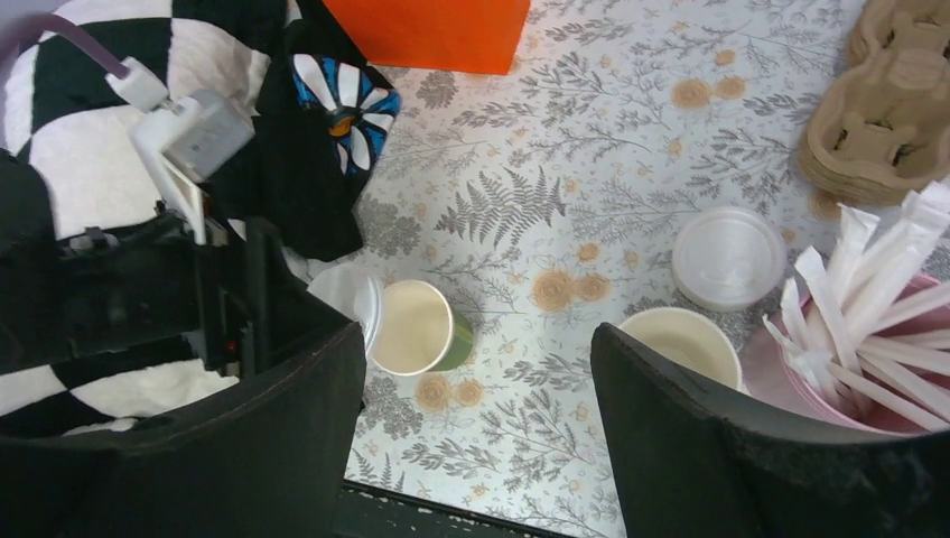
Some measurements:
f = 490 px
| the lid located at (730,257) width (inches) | 3.7 |
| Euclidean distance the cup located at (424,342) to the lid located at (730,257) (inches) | 11.4 |
